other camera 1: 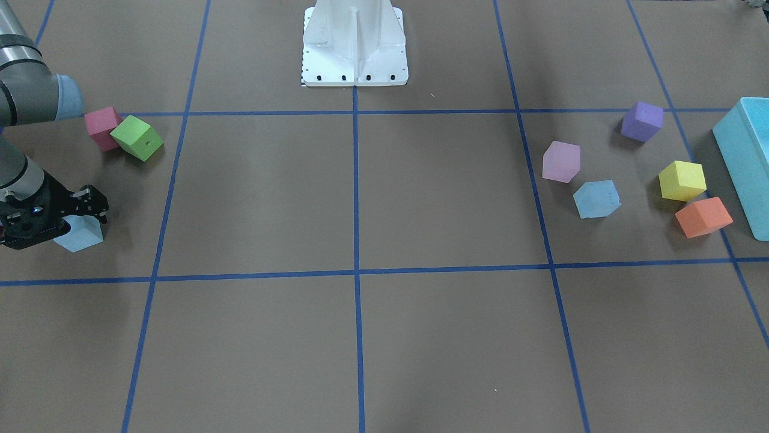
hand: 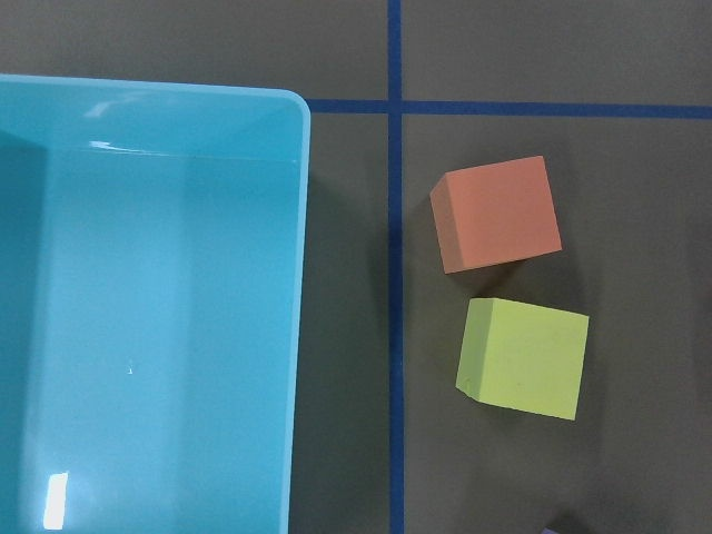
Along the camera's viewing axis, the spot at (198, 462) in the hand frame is 35 cm out.
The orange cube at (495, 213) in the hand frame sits 32 cm from the camera.
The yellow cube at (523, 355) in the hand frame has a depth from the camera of 31 cm.
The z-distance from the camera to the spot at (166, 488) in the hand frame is 35 cm.
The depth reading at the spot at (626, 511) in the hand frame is 37 cm.
